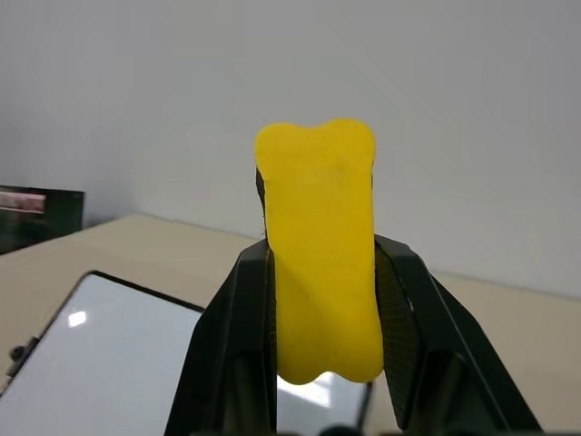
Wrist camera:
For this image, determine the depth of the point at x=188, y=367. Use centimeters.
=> 6.1 cm
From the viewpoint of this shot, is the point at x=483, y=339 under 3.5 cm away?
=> No
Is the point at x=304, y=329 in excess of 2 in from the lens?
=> Yes
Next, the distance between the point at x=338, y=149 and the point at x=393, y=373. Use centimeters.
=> 5.5 cm
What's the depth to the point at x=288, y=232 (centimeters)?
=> 8.6 cm
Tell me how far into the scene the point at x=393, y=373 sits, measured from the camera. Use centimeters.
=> 7.4 cm
